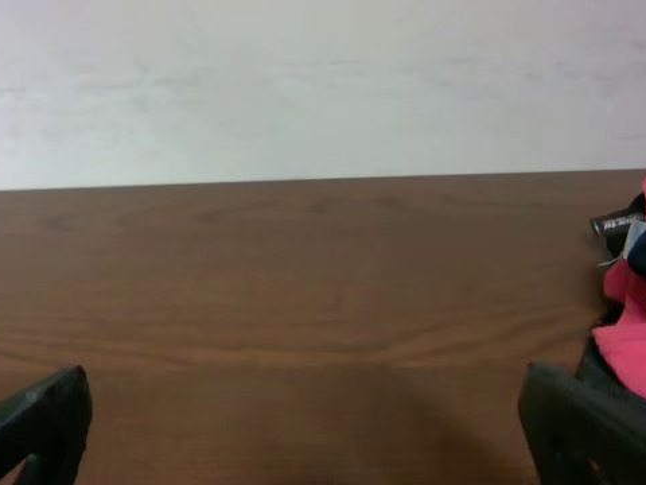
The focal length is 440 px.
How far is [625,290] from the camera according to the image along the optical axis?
0.343m

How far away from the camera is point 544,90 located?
0.570m

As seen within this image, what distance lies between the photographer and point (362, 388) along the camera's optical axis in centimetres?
30.7

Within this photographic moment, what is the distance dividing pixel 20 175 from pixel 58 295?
318mm

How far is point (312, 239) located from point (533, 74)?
1.164 ft

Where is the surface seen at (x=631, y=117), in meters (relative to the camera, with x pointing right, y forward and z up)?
(0.406, 0.591, 0.164)

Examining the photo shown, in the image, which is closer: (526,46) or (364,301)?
(364,301)

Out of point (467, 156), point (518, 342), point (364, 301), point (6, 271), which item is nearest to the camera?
point (518, 342)

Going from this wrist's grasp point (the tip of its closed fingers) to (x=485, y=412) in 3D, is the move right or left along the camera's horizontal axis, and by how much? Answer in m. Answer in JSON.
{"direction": "right", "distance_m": 0.110}

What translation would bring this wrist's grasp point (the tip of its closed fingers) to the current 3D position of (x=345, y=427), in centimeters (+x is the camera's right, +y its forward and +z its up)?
(1.9, 18.5, -8.4)

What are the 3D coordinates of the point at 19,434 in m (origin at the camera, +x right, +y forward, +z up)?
(-0.051, 0.070, -0.032)

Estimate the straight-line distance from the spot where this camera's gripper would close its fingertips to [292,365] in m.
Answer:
0.238

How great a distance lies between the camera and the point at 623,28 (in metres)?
0.536

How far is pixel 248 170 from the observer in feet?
2.017

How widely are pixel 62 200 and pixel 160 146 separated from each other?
0.503ft

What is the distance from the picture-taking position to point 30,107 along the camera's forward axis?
0.561 m

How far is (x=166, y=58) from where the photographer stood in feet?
1.760

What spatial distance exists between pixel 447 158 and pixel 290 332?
1.235ft

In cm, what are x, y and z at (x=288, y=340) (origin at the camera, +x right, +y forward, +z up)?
(-2.8, 34.9, -7.8)

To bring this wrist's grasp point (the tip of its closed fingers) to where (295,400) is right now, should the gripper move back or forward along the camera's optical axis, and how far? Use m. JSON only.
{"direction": "forward", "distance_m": 0.204}

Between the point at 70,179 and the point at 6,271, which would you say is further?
the point at 70,179

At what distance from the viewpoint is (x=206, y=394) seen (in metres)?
0.303

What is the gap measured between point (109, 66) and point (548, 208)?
571 mm

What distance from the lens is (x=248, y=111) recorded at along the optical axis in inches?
22.55

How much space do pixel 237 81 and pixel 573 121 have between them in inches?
17.58

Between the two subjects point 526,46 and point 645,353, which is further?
point 526,46

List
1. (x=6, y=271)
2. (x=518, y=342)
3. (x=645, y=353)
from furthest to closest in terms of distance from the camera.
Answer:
(x=6, y=271) → (x=518, y=342) → (x=645, y=353)
